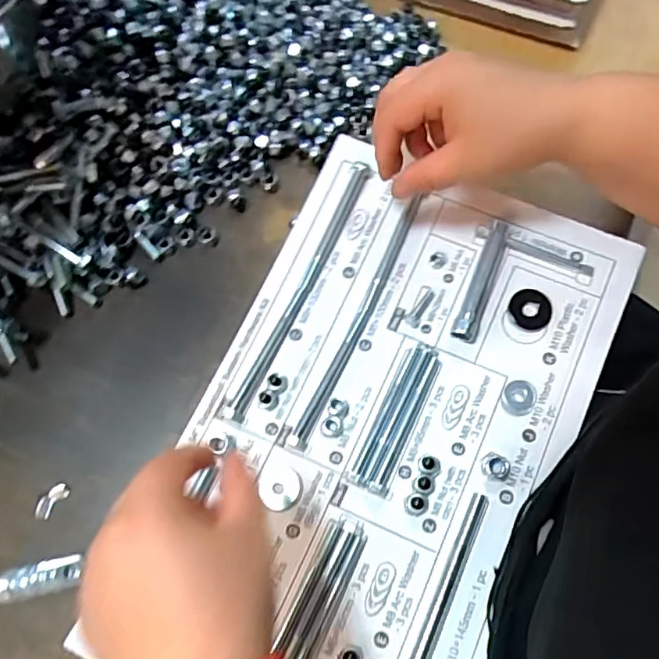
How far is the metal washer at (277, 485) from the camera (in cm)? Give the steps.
Edge pixels: (279, 464), (279, 512)
Real size parallel to the image plane ~ 3.2 cm
Size in pixels = 512 - 464 = 48 px
Focal length ~ 540 px
Distance = focal length * real size / size in pixels = 540 * 3.2 / 48 = 36.0 cm
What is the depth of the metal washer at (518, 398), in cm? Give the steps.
Edge pixels: (518, 380), (518, 416)
Real size parallel to the image plane ~ 2.4 cm
Size in pixels = 416 - 380 = 36 px
Distance = focal length * real size / size in pixels = 540 * 2.4 / 36 = 36.0 cm
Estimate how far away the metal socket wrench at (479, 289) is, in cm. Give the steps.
Edge pixels: (501, 221), (461, 339)
Real size parallel to the image plane ~ 8.8 cm
Size in pixels = sqrt((501 - 461)**2 + (339 - 221)**2) = 125 px
Distance = focal length * real size / size in pixels = 540 * 8.8 / 125 = 38.0 cm
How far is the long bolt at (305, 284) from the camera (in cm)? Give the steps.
Edge pixels: (366, 166), (230, 418)
Real size parallel to the image plane ~ 20.5 cm
Size in pixels = sqrt((366 - 230)**2 + (418 - 166)**2) = 286 px
Distance = focal length * real size / size in pixels = 540 * 20.5 / 286 = 38.7 cm
